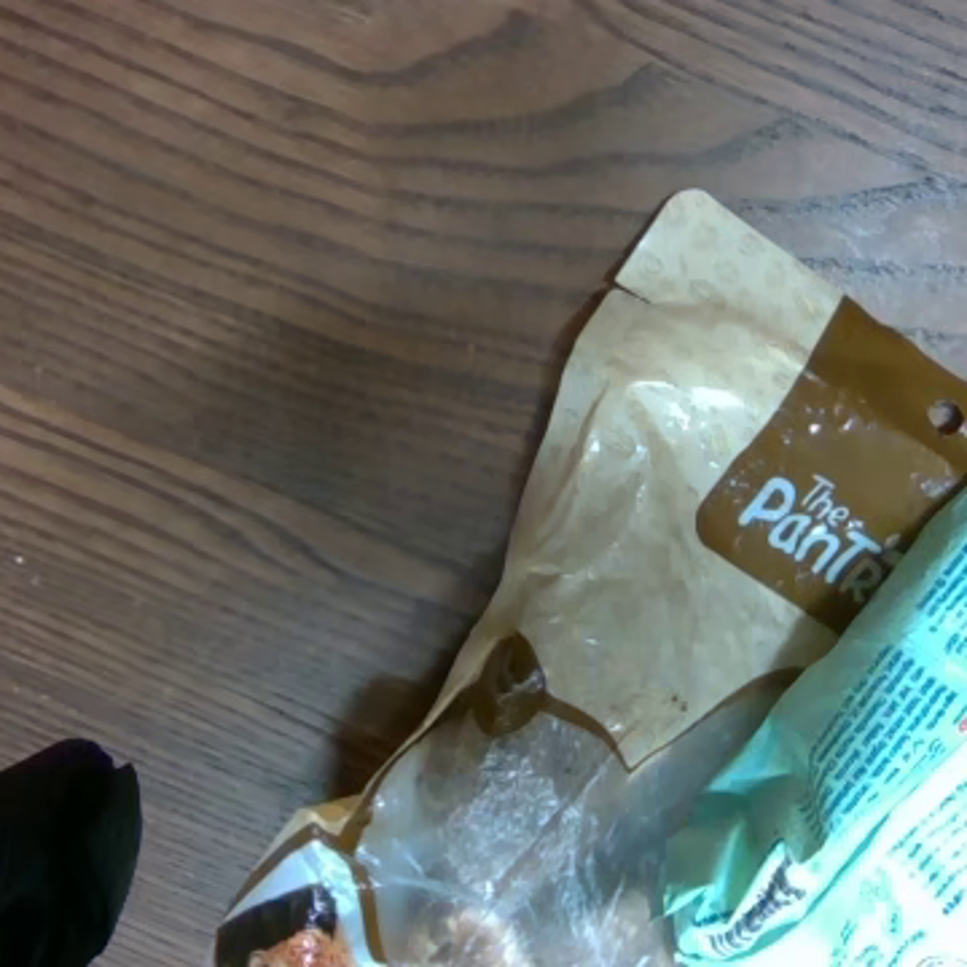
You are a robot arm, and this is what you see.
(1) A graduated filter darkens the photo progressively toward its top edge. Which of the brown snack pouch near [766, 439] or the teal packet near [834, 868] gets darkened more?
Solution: The brown snack pouch.
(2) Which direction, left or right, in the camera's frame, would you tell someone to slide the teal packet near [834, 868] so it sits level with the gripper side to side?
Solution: Left.
